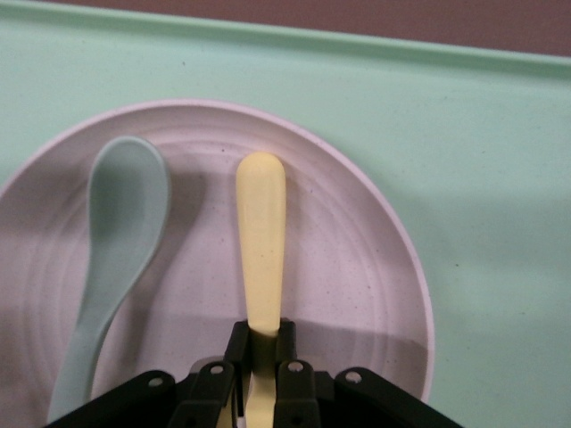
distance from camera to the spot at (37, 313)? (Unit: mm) Estimated at 161mm.
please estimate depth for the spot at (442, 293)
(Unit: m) Roughly 0.162m.
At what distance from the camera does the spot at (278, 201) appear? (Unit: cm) It's roughly 14.6cm from the lens.
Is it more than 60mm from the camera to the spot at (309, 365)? yes
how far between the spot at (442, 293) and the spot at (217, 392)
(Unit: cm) Around 11.2cm.
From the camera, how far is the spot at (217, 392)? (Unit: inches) Roughly 4.1in from the viewpoint.
